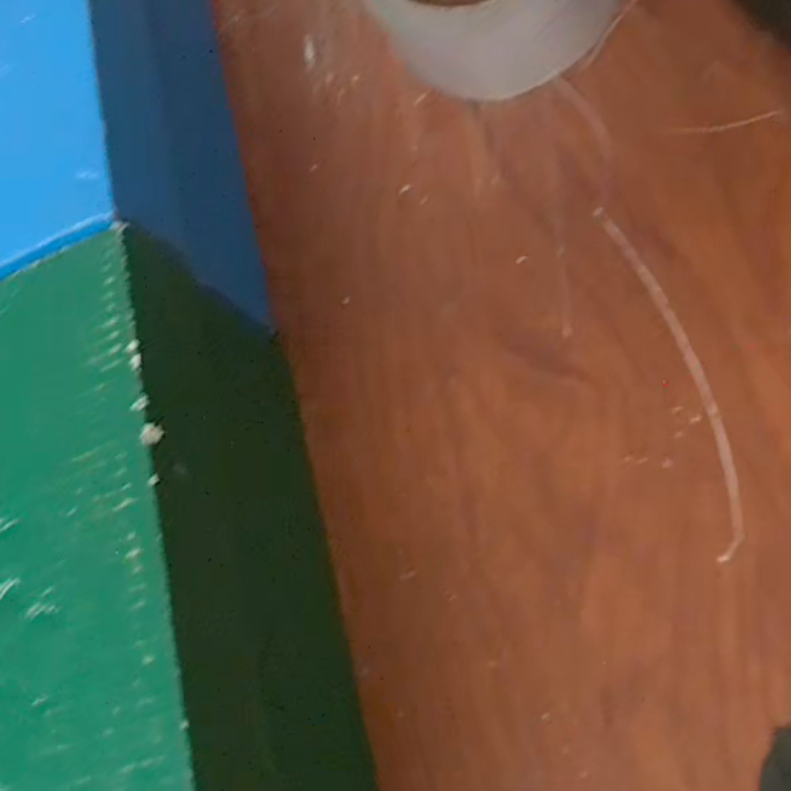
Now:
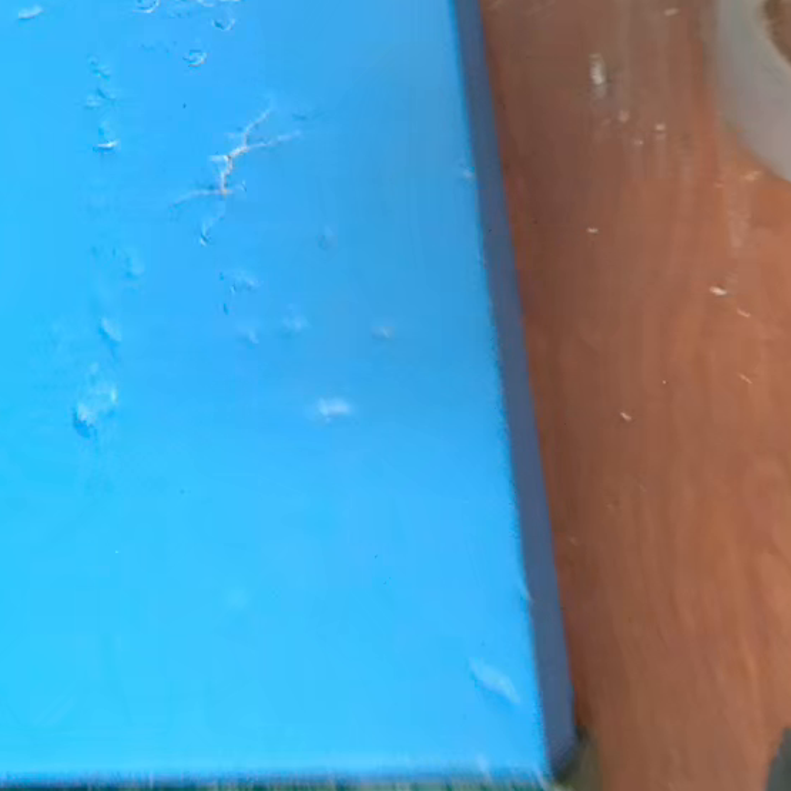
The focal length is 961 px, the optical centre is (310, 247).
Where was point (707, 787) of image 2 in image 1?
[425, 568]
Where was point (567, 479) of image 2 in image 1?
[308, 360]
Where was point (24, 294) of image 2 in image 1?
out of view
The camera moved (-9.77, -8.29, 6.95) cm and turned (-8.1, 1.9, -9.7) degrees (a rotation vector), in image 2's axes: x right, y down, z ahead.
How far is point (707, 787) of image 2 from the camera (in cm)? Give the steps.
Same point in image 1: (425, 568)
Lens distortion: small, but non-square pixels can throw off triangulation
Depth by eye ≈ 27.1 cm
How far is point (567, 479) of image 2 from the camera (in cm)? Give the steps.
Same point in image 1: (308, 360)
Lens distortion: small, but non-square pixels can throw off triangulation
Depth by eye ≈ 30.6 cm
